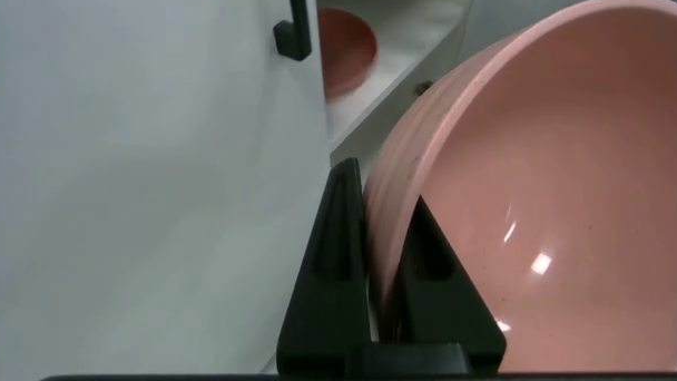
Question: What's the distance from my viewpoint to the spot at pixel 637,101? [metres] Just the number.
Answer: 0.138

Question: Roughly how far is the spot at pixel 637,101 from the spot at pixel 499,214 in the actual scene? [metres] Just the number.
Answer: 0.069

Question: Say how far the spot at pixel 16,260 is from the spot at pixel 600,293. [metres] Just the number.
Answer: 0.268

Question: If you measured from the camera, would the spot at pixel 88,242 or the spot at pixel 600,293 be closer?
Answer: spot at pixel 600,293

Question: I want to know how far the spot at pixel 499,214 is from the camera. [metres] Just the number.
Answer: 0.169

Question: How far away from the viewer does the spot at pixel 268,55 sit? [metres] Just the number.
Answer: 0.243

